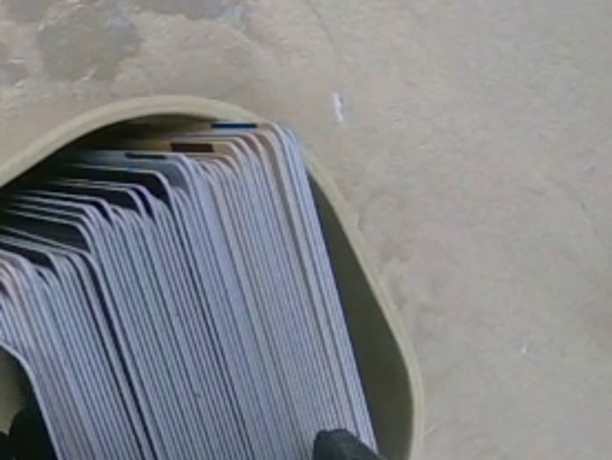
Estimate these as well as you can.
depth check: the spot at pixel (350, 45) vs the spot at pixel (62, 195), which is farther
The spot at pixel (350, 45)
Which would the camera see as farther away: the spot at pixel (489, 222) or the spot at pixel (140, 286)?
The spot at pixel (489, 222)
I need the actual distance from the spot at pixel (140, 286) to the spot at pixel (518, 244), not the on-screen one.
13.3 cm
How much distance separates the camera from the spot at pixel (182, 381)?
13.6 cm
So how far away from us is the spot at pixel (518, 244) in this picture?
24.2 cm
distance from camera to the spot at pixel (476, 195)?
23.4 cm
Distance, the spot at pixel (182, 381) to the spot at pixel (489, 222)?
12.0 cm
